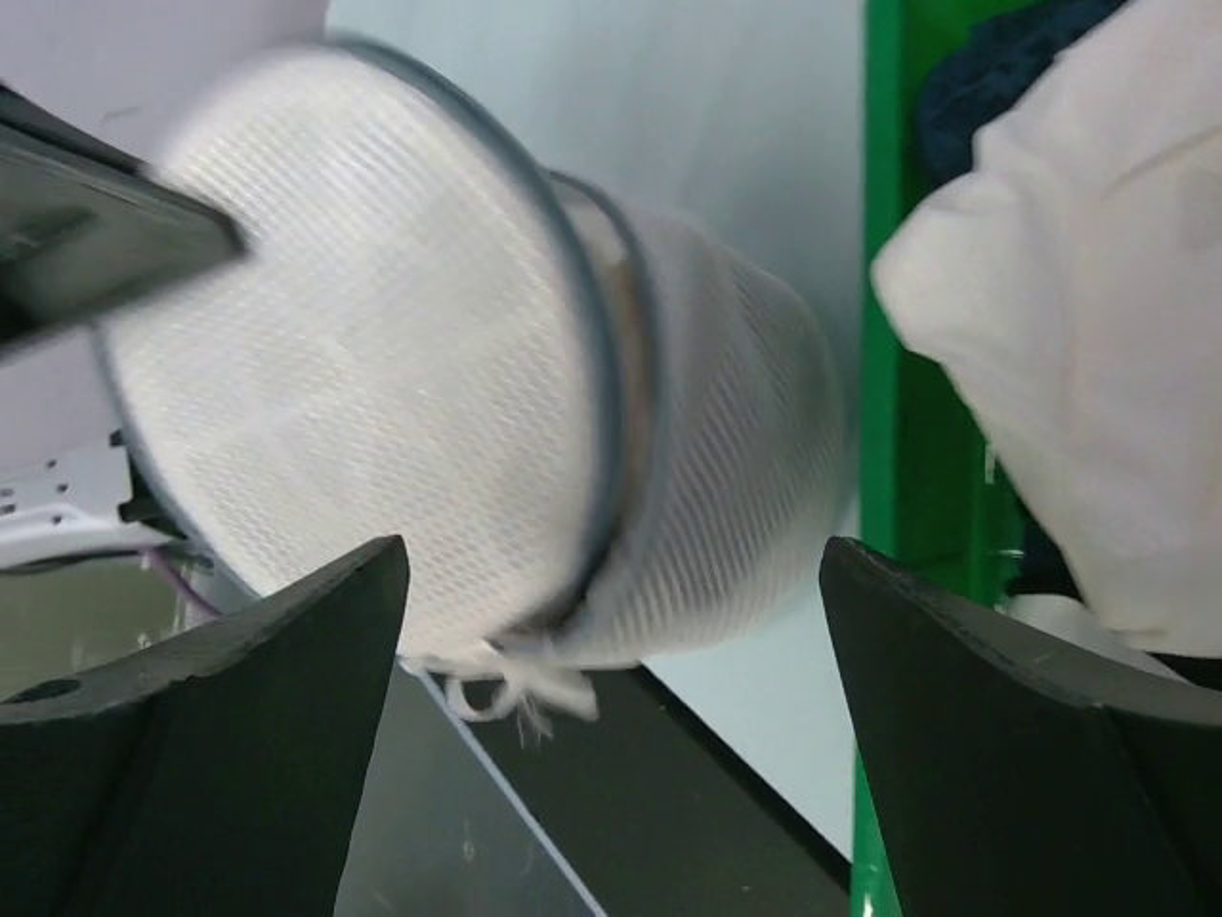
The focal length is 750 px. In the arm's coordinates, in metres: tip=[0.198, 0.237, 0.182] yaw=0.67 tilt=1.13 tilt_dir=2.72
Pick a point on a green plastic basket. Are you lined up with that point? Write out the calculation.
Green plastic basket: at (940, 511)
Where the gripper would land, going straight down: (852, 516)
Error right in the image ≈ 0.016 m
Error up in the image ≈ 0.000 m
Image right, in the arm's axes = (cos(yaw), sin(yaw)) = (cos(0.67), sin(0.67)) = (0.784, 0.621)
Image up, in the arm's axes = (-sin(yaw), cos(yaw)) = (-0.621, 0.784)
Move = error right × image right + error up × image up = 0.016 × (0.784, 0.621) + 0.000 × (-0.621, 0.784) = (0.013, 0.010) m
Target = tip + move = (0.198, 0.237) + (0.013, 0.010) = (0.211, 0.247) m
Length of the move = √(0.013² + 0.010²) = 0.016 m
Lined up (within 0.02 m)? 0.016 < 0.02, so yes
